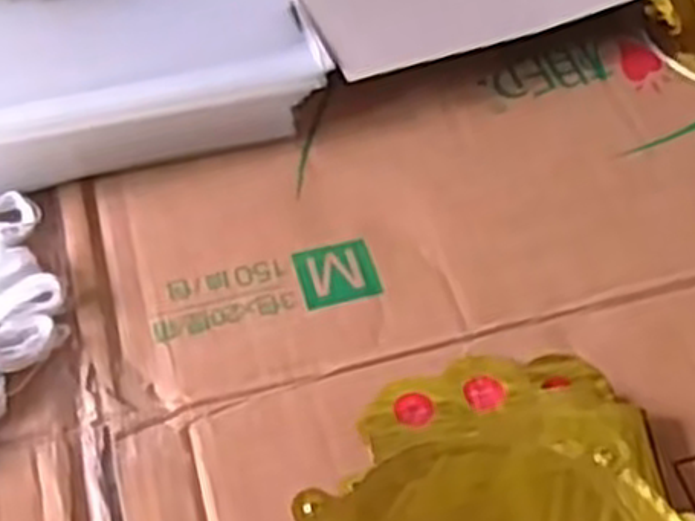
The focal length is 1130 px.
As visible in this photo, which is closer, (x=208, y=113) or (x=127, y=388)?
(x=127, y=388)

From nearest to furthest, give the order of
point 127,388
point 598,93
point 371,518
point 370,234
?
point 371,518 → point 127,388 → point 370,234 → point 598,93

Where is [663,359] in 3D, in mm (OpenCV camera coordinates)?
(130, 41, 461)

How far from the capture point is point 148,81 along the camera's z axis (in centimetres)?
54.0

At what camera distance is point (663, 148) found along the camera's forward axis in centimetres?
53.9

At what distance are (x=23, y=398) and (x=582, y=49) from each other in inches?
12.97

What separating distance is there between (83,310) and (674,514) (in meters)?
0.253

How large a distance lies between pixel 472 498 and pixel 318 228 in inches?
5.88

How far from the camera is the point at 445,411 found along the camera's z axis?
44.1cm

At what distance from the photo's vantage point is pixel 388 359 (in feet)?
1.516

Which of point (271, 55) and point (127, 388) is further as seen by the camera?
point (271, 55)

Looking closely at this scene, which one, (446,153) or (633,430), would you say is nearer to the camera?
(633,430)

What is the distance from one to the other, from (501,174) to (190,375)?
176 mm

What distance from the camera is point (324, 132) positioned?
0.553 m

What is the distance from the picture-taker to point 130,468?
438 millimetres

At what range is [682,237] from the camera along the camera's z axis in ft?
1.655

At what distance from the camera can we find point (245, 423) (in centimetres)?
44.6

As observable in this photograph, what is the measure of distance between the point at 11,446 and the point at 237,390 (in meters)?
0.089

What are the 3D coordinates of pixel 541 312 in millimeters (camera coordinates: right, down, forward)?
(82, 22, 478)

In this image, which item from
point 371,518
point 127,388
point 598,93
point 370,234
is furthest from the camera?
point 598,93

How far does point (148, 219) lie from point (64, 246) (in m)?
0.039

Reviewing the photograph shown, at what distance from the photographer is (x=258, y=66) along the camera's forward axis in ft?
1.778

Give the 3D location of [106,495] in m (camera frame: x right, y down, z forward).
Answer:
(-0.091, 0.088, 0.431)
